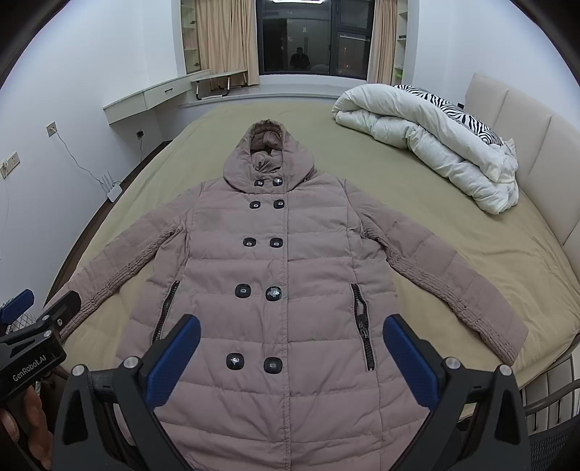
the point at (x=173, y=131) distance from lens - 1.960 m
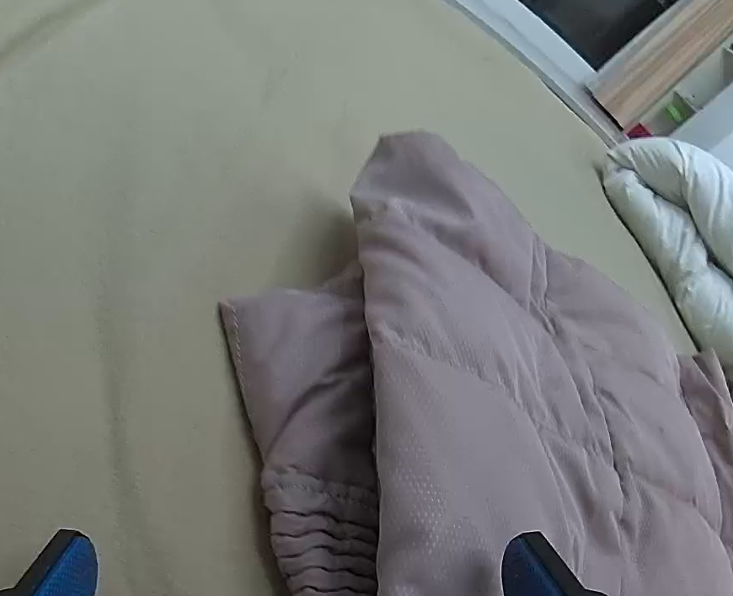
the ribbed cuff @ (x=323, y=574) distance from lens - 0.129 m
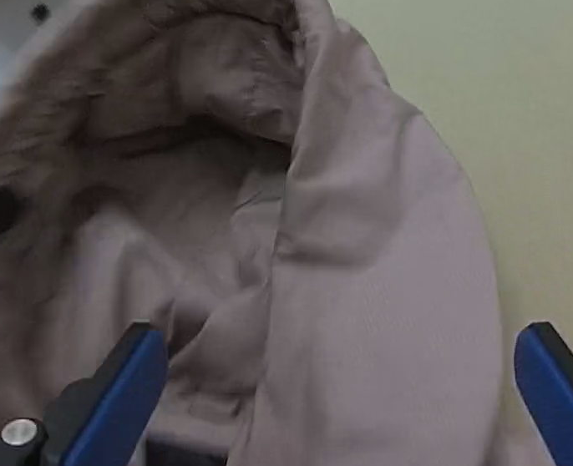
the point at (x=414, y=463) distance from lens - 0.136 m
